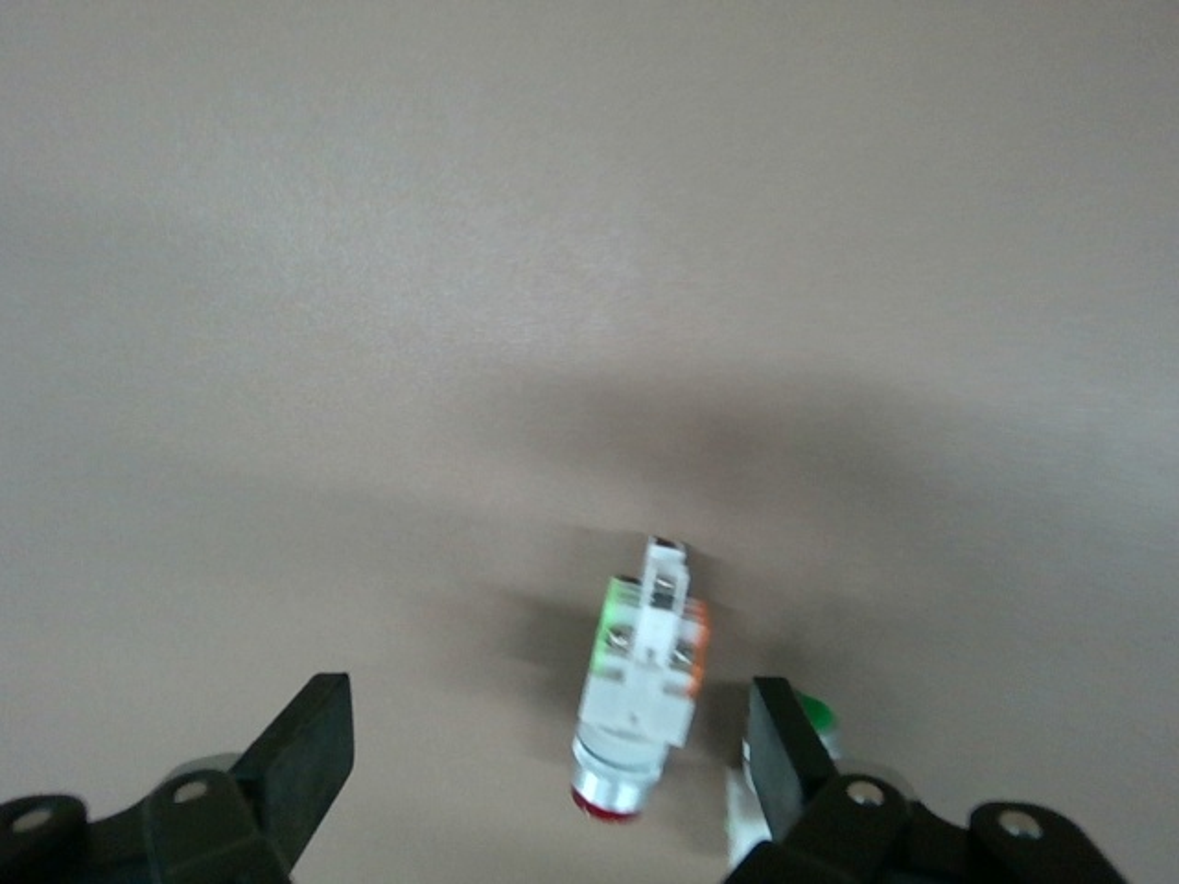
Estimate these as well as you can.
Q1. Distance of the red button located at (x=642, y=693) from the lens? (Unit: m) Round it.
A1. Approximately 0.20 metres

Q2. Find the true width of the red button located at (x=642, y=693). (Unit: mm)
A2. Approximately 31 millimetres

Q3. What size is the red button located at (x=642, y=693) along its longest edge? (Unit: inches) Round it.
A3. Approximately 3 inches

